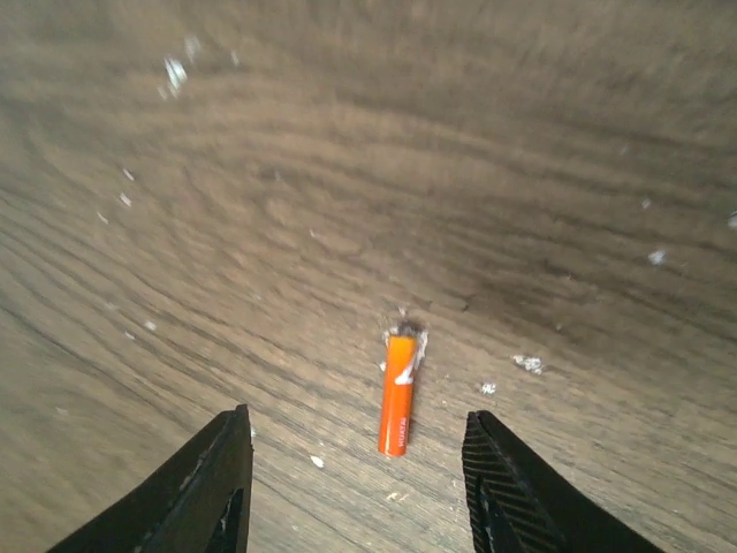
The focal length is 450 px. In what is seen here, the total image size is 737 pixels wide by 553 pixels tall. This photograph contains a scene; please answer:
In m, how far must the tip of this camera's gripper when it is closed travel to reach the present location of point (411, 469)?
0.081

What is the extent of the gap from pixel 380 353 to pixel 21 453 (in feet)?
0.684

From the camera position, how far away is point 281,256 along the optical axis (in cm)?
18.5

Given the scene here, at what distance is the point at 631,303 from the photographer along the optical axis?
143 mm

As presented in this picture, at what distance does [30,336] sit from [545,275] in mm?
253

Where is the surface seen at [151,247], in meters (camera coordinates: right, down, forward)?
(-0.100, -0.014, 0.208)

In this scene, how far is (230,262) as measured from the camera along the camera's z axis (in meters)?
0.193

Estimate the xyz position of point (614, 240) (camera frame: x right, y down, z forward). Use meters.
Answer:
(0.081, -0.012, 0.145)

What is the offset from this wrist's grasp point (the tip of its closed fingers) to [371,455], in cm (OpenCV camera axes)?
(0.0, 3.4, 7.6)

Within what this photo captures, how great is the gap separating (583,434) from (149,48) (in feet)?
0.805

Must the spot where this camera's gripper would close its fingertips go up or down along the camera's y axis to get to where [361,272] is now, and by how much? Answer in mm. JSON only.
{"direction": "up", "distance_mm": 36}

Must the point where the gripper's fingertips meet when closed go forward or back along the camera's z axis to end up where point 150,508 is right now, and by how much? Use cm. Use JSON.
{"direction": "back", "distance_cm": 3.8}

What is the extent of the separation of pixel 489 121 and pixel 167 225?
0.146 meters

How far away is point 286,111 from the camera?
7.32 inches

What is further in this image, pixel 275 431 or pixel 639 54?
pixel 275 431

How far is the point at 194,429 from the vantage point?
198 mm

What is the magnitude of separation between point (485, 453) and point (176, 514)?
0.051 meters

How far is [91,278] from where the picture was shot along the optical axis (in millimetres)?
220

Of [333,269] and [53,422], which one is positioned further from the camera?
[53,422]

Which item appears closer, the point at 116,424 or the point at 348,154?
the point at 348,154

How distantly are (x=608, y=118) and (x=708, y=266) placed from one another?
0.056 m

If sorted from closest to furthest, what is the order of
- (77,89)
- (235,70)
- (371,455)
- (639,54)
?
(639,54) → (371,455) → (235,70) → (77,89)

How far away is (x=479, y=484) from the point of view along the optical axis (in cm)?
8.3

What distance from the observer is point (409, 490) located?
16.6cm

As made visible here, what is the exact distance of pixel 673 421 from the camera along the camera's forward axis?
139 mm

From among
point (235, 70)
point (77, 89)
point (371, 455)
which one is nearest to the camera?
point (371, 455)

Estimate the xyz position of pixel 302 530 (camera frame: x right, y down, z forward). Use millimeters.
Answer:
(-26, 103, 180)
